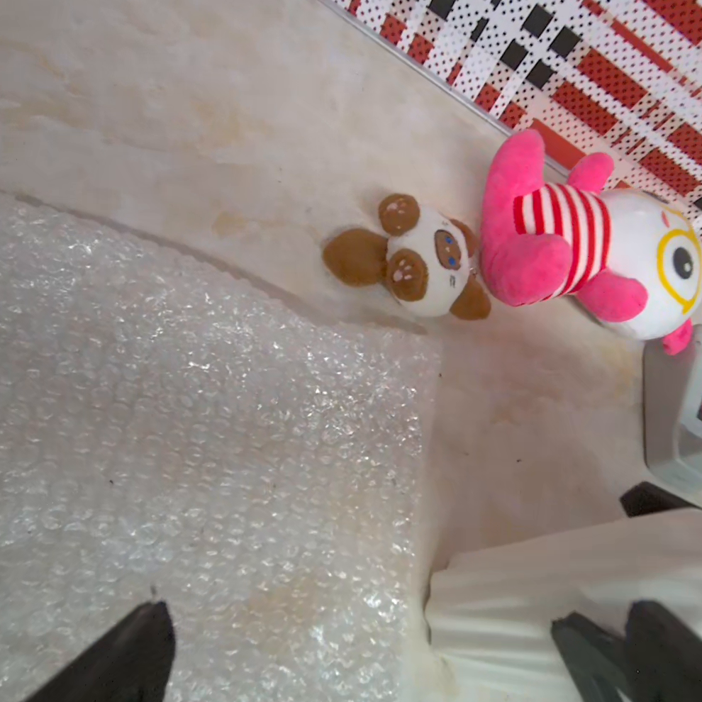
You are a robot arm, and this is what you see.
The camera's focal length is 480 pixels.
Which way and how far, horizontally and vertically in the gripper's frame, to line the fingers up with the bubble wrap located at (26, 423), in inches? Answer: Left: 6.5 in, down: 1.4 in
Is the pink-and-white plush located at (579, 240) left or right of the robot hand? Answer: Right
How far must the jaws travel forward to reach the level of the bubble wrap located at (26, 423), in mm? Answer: Around 119 mm
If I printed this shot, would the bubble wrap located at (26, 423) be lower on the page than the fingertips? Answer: No
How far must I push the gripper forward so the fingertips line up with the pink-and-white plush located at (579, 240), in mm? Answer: Around 267 mm
